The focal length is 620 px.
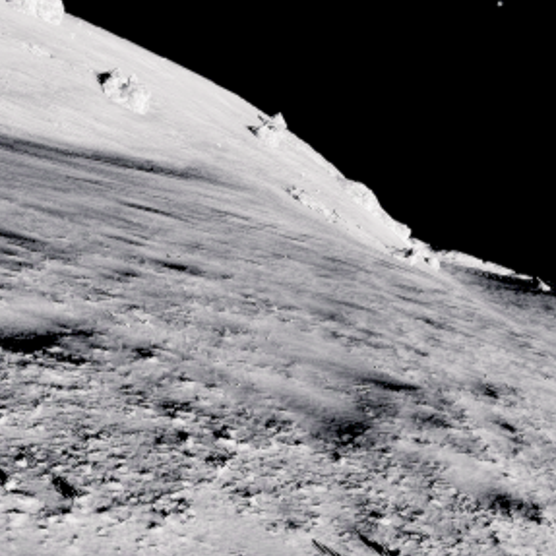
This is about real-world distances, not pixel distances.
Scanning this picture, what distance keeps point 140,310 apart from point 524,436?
3.76 meters

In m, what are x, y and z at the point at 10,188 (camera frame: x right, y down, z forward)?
(-4.15, -1.38, 9.20)

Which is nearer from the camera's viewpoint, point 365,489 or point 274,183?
point 365,489

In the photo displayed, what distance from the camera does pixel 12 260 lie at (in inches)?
208

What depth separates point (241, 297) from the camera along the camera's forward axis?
24.4ft

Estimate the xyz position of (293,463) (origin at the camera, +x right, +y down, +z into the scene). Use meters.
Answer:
(0.07, 1.03, 3.49)

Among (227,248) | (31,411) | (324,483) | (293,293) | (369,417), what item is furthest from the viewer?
(227,248)

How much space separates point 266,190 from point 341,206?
28996 mm

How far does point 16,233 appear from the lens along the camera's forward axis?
6.32m

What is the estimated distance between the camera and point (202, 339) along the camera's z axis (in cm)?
514

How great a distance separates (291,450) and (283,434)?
19 centimetres

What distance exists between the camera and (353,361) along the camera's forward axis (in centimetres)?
643

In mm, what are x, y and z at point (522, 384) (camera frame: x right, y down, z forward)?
(3515, 1546, 9452)

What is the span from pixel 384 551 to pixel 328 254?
1411 cm

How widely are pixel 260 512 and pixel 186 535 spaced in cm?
49

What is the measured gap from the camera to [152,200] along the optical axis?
15083mm

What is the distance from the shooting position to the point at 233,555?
247 cm

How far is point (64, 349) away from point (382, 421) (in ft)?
8.10

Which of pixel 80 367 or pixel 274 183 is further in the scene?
pixel 274 183

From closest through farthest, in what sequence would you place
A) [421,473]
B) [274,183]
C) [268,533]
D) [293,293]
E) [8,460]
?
[8,460]
[268,533]
[421,473]
[293,293]
[274,183]

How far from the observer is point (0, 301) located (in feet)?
13.7

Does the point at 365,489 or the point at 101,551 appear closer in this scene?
the point at 101,551

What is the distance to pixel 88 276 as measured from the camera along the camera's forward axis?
5734 millimetres
